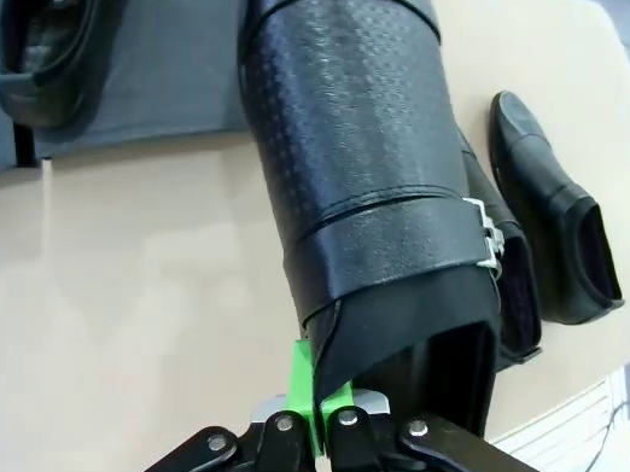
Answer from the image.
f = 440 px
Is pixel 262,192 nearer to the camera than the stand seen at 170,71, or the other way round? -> The stand seen at 170,71.
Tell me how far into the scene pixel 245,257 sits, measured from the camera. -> 0.38m.
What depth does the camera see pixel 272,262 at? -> 0.38m.
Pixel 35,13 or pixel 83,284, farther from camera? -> Pixel 83,284.
